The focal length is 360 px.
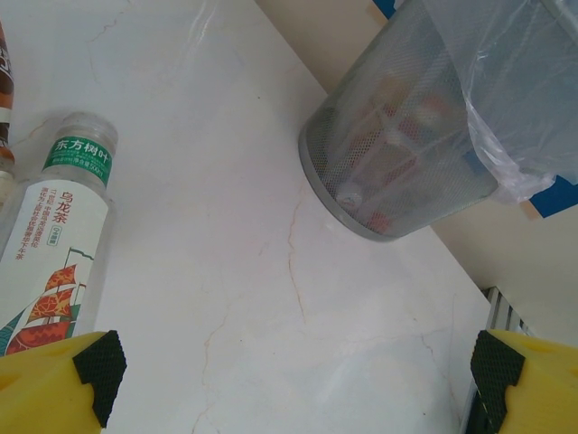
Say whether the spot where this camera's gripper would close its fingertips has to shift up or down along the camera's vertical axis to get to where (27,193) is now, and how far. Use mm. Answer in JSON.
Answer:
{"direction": "up", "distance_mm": 48}

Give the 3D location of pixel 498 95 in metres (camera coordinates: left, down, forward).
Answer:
(-0.165, -0.095, 0.277)

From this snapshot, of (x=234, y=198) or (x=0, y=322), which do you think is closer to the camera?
(x=0, y=322)

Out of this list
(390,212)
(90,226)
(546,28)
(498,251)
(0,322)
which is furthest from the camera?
(498,251)

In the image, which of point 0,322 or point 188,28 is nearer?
point 0,322

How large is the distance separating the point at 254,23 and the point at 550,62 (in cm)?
42.7

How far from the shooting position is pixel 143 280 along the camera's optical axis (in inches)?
10.73

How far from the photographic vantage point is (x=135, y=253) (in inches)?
10.99

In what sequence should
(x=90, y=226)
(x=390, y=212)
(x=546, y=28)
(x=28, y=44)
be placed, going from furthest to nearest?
(x=390, y=212) > (x=28, y=44) > (x=546, y=28) > (x=90, y=226)

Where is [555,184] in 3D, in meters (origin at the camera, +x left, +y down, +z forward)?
(-0.376, -0.045, 0.497)

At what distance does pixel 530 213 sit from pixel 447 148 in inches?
11.89

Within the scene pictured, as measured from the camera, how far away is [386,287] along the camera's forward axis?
1.424 ft

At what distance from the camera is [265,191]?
393 mm

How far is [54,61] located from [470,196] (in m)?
0.419

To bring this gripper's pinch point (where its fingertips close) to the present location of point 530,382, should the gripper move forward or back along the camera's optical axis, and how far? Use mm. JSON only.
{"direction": "back", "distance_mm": 22}

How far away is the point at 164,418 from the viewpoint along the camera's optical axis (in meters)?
0.238

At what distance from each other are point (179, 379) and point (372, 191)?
26.6cm

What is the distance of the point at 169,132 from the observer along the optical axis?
0.354 meters

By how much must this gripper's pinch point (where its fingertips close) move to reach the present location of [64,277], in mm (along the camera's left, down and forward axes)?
(120, -3, 92)

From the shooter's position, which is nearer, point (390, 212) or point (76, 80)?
point (76, 80)

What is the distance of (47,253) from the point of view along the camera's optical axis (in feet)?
0.609

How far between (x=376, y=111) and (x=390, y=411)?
0.993 ft

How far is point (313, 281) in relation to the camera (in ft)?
1.219

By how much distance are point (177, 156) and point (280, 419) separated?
25.2cm

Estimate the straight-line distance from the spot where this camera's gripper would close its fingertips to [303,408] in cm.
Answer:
24.1

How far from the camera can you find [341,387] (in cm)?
33.0

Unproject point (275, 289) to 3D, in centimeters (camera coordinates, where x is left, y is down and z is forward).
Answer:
(1.4, 7.0, 33.9)
